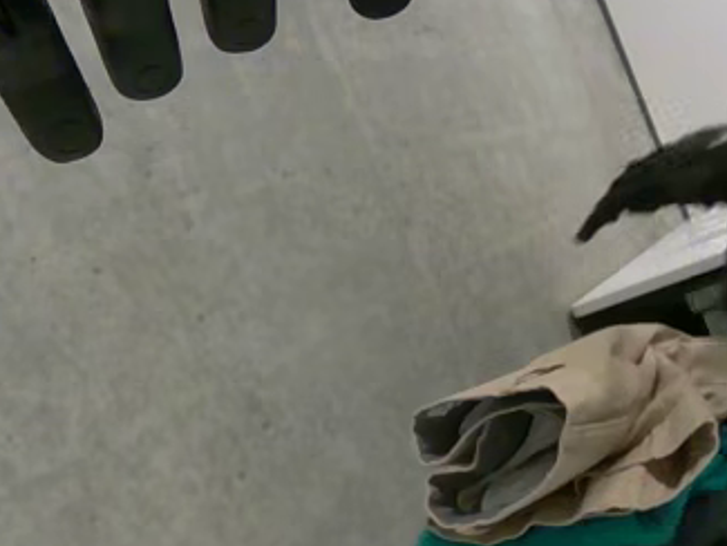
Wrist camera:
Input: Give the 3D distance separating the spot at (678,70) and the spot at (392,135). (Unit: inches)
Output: 57.3 inches
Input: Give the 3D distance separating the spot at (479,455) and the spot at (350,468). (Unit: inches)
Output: 19.8 inches
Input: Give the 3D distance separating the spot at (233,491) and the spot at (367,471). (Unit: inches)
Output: 9.2 inches
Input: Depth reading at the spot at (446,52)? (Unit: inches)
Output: 67.7 inches
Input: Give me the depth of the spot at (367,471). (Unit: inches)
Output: 43.8 inches
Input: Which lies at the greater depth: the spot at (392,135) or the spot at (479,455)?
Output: the spot at (392,135)
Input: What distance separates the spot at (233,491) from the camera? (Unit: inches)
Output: 36.7 inches
